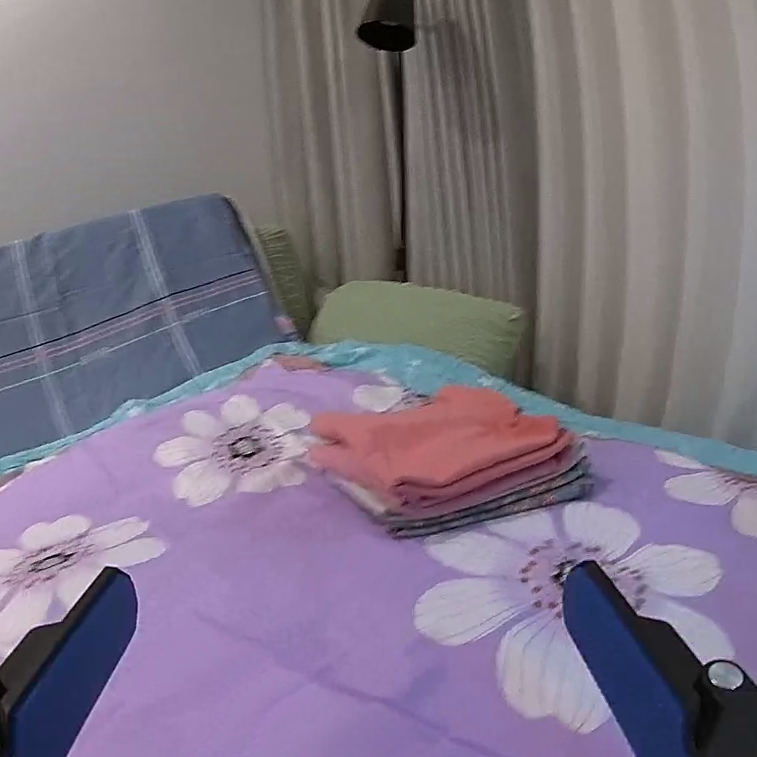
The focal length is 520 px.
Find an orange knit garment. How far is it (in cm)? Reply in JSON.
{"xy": [459, 435], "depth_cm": 48.7}
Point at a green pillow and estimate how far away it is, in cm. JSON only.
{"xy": [473, 330], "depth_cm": 96.7}
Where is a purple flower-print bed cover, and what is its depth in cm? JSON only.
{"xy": [361, 742], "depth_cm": 25.1}
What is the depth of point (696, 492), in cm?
44.5
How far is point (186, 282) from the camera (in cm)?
114.9
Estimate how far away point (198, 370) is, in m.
1.092
